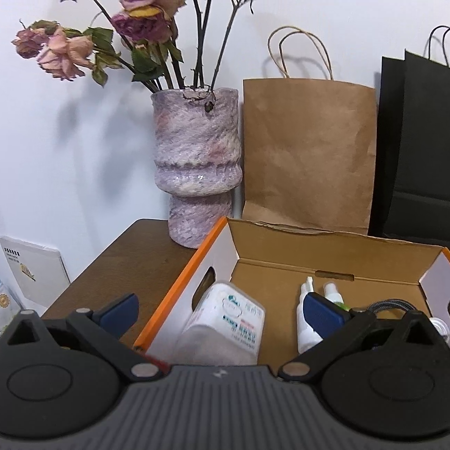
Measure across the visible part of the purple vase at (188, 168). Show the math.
True size ≈ 12.4 cm
Endpoints: (156, 170), (239, 166)
Size in pixels = sqrt((239 - 156)^2 + (170 - 166)^2) = 83 px
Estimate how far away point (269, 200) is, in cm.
40.7
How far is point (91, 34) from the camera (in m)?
0.253
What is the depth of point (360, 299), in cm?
29.8
